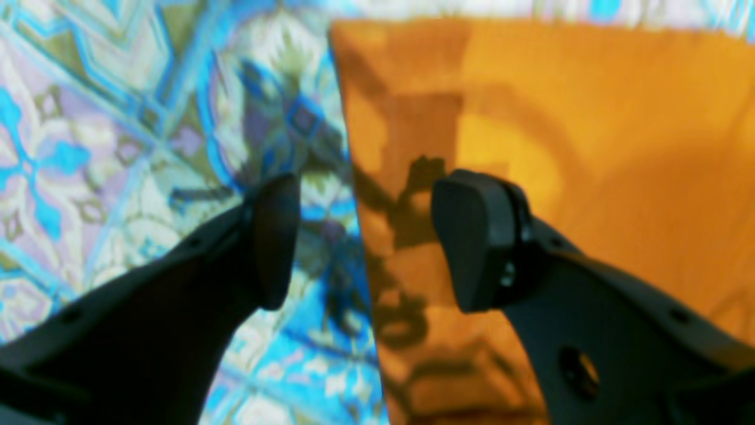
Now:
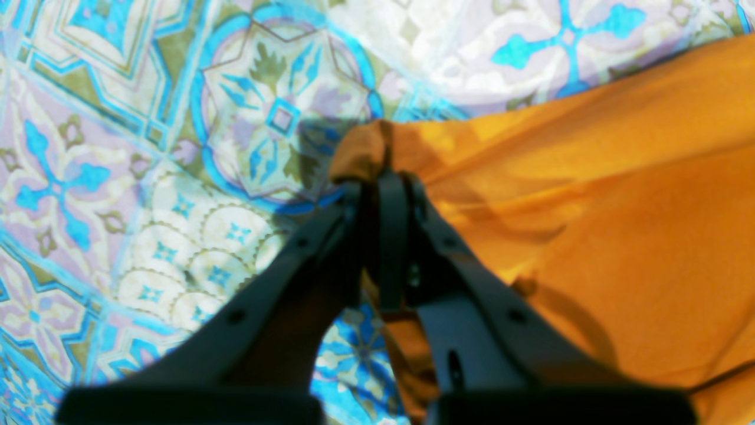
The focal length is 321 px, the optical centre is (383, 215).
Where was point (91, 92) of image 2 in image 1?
[76, 60]
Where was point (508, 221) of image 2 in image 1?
hidden
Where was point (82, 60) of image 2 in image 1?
[70, 22]
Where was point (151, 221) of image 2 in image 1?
[138, 213]
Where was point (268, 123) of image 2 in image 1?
[287, 121]
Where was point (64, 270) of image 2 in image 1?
[31, 259]
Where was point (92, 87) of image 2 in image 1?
[78, 54]
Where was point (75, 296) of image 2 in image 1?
[41, 287]
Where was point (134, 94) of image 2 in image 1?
[129, 67]
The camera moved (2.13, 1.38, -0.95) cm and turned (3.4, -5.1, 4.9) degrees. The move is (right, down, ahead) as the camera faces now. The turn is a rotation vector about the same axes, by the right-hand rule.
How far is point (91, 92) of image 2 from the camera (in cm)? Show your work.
Match in image 1: (76, 60)
Lens distortion: small
Corrected for the turn = (76, 60) rotated by (-3.4, 5.1, -4.9) degrees = (123, 116)
Shift in x = 123 - 91 = 32 px
Pixels from centre = 123 - 383 = -260 px
Depth = (focal length * move right - pixels from centre * move ahead) / shift = (321 * 2.13 - (-260) * (-0.95)) / 32 = (683.73 - 247) / 32 = 436.73 / 32 = 13.6 cm
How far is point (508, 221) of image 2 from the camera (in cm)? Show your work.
Match in image 1: hidden, so can't triangulate
Depth ~ 14.3 cm
